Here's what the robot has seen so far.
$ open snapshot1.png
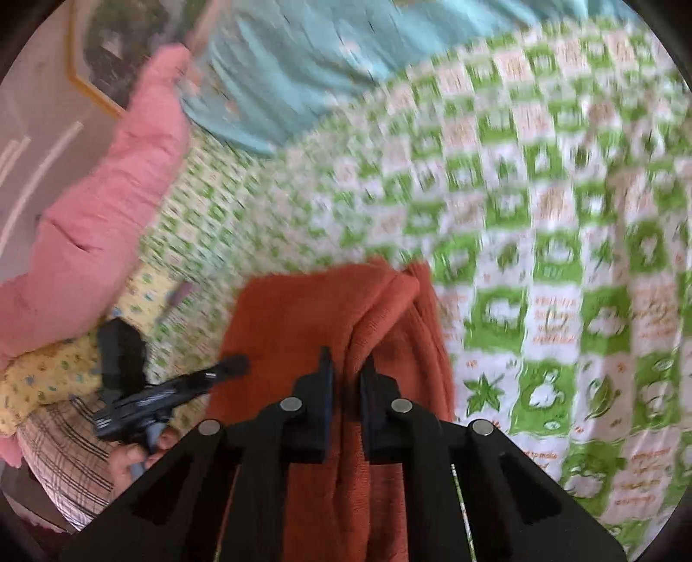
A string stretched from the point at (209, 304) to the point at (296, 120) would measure 40.5 cm.
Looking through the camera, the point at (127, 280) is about 51.5 cm away.
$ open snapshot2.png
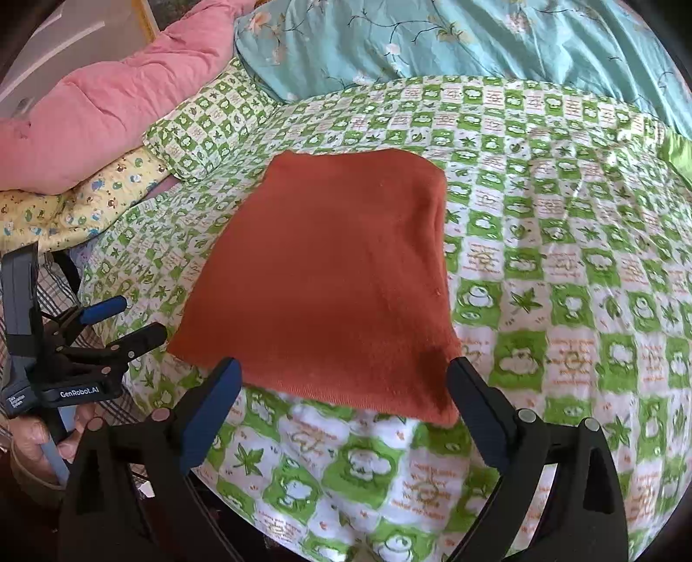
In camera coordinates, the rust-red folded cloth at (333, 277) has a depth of 19.0 cm.
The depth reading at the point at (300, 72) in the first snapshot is 33.9 cm.
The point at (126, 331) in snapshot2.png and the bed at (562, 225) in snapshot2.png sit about 55.6 cm from each other.
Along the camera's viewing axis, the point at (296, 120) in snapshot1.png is 44.7 cm out.
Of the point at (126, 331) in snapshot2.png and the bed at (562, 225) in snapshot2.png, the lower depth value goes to the bed at (562, 225) in snapshot2.png.
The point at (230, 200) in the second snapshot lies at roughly 42.3 cm from the camera.
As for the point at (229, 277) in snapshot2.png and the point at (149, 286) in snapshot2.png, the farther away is the point at (149, 286) in snapshot2.png.
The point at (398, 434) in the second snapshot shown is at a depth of 14.7 cm.
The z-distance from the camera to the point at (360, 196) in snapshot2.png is 25.0 cm.
